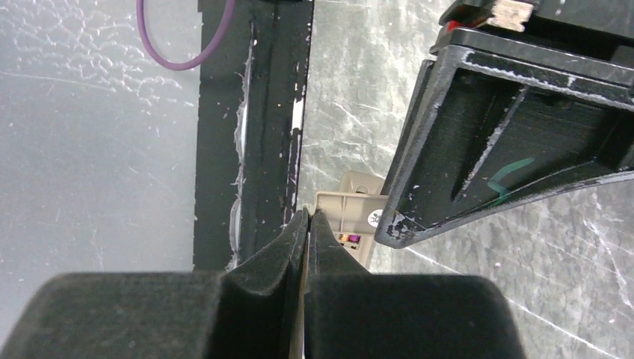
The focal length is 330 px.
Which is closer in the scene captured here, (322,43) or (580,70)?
(580,70)

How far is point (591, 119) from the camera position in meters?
0.105

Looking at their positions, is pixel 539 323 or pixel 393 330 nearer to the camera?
pixel 393 330

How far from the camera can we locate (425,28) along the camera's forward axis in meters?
0.330

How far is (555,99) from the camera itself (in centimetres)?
10.5

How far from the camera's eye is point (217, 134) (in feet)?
1.180

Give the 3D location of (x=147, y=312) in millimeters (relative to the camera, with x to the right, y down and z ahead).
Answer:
(-17, 13, 31)

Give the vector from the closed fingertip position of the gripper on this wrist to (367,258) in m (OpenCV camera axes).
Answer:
(0.055, 0.070, 0.210)

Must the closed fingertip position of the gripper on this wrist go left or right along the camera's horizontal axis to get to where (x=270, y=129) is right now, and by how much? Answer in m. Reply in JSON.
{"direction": "left", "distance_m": 0.052}

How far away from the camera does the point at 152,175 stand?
375mm

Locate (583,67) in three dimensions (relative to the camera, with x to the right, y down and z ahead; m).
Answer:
(0.073, -0.031, 0.090)

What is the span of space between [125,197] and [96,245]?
7.5 cm

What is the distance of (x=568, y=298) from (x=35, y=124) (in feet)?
2.097

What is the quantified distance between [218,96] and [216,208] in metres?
0.124

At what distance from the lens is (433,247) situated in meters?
0.351

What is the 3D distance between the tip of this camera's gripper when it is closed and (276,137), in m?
0.222

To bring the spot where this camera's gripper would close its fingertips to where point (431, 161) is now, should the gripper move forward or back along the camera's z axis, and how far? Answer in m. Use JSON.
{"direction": "back", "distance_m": 0.026}

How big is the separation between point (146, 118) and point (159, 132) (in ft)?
0.070

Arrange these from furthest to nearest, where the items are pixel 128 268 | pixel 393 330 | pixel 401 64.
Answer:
1. pixel 128 268
2. pixel 401 64
3. pixel 393 330

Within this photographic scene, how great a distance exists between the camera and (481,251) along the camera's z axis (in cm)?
34.6

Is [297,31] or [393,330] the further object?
[297,31]

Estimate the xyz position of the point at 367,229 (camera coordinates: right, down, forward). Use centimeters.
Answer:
(2.1, 2.4, 15.2)

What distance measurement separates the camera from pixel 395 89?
339mm

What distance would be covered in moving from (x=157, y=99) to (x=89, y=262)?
0.222m

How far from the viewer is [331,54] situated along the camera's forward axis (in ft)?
1.124

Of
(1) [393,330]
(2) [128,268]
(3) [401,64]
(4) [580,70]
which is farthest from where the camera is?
(2) [128,268]

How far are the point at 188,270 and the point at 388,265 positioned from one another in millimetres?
234
